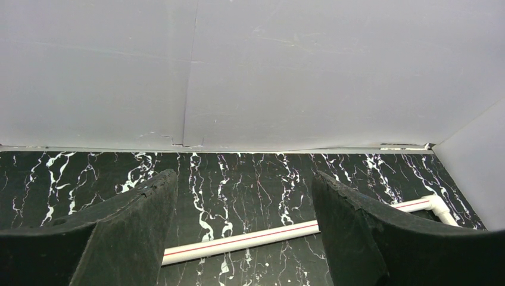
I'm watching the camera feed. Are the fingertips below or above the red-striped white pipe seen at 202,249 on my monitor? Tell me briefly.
The fingertips appear above the red-striped white pipe seen at 202,249 in the picture.
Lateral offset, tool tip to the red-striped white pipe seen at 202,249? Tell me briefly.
Roughly 7.6 centimetres to the left for the red-striped white pipe seen at 202,249.
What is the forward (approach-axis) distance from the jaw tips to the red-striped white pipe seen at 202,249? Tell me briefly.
Something like 6.4 centimetres.
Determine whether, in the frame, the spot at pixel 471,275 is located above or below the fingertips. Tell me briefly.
The spot at pixel 471,275 appears below the fingertips in the frame.
